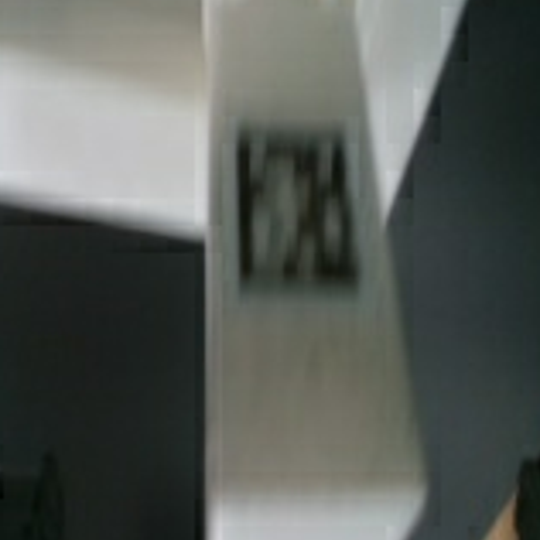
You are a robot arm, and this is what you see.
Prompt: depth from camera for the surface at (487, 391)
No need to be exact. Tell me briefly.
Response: Roughly 26 centimetres from the viewpoint.

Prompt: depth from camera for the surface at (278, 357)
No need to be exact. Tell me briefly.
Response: Roughly 9 centimetres from the viewpoint.

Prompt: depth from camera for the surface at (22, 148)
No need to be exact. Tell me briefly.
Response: Roughly 14 centimetres from the viewpoint.

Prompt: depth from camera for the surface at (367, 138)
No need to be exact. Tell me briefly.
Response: Roughly 10 centimetres from the viewpoint.

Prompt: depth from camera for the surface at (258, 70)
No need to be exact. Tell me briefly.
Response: Roughly 10 centimetres from the viewpoint.

